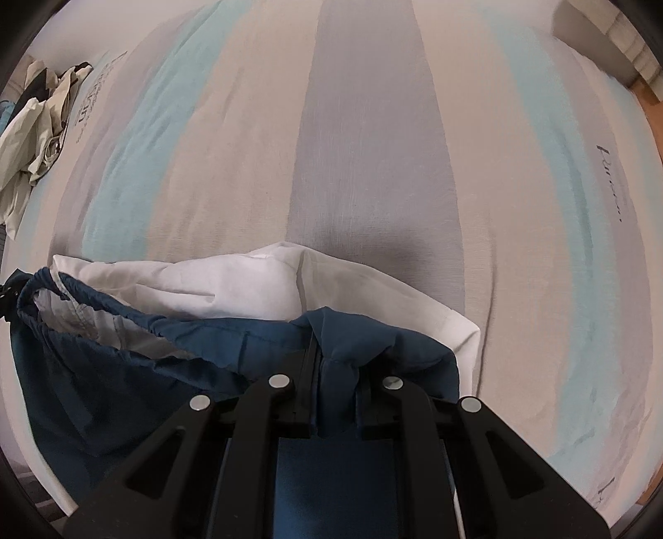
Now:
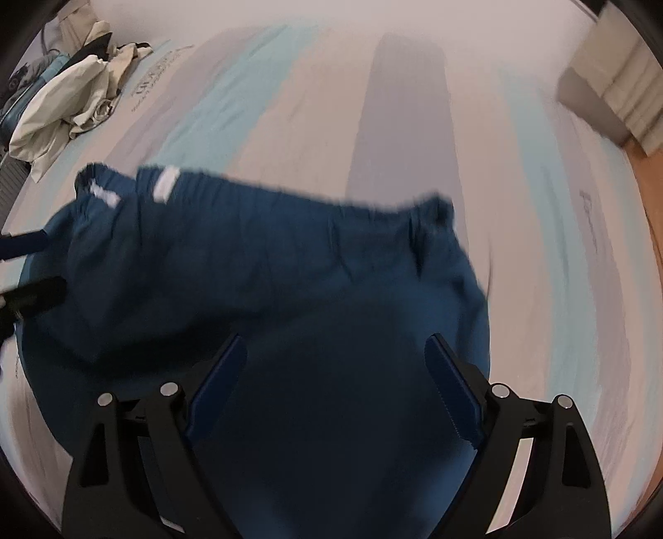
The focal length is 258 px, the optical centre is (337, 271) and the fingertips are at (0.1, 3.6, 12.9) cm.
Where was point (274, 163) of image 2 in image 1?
[206, 177]
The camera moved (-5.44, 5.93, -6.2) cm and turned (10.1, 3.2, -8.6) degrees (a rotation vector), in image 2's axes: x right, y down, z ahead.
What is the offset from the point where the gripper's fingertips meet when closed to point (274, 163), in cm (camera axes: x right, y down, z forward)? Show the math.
In image 1: (206, 177)
Lens distortion: too large to triangulate
Depth ≈ 29.0 cm
Right of the camera ≈ -7.7 cm
Down from the camera ≈ -13.3 cm
Offset = (right, down, depth) - fingertips = (-7.7, -13.3, 29.0) - (0.1, 3.6, 12.9) = (-7.8, -16.9, 16.1) cm
Is that point where the fingertips would close? no
